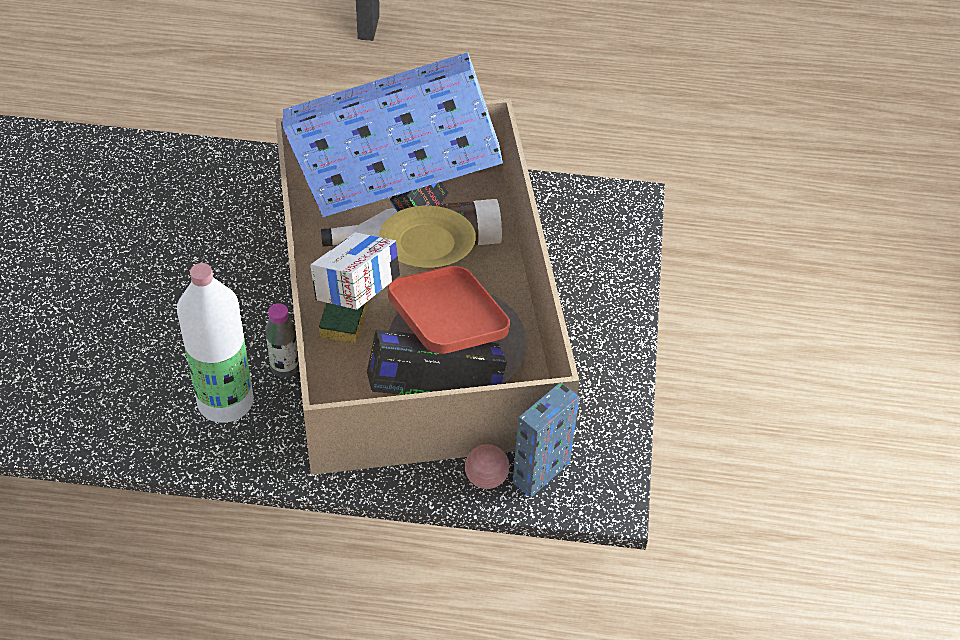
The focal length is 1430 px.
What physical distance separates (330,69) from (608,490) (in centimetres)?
190.3

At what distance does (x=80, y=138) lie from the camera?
2.596 metres

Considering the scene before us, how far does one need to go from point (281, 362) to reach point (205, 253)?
30.3cm

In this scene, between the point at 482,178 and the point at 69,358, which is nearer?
the point at 69,358

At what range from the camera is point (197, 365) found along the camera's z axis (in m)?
2.114

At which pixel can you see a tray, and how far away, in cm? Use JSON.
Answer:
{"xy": [448, 309], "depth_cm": 223.2}

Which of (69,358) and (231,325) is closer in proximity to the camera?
(231,325)

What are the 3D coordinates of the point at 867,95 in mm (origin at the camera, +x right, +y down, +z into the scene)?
(1009, -585, 3730)

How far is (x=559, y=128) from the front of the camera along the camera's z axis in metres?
3.619

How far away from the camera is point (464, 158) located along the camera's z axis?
2.310 meters

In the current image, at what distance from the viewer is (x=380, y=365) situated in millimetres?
2137

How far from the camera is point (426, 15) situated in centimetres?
387.6

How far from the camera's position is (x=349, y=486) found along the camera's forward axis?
2156mm

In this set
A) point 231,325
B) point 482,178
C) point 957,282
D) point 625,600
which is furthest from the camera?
point 957,282

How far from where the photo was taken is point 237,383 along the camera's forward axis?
216.2 cm

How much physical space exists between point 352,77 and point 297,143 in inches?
58.85

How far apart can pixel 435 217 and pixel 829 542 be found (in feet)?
3.755

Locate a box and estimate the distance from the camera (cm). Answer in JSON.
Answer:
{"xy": [545, 439], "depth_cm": 205.3}

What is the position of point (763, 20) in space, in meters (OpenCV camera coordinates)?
(0.773, -0.817, 3.905)
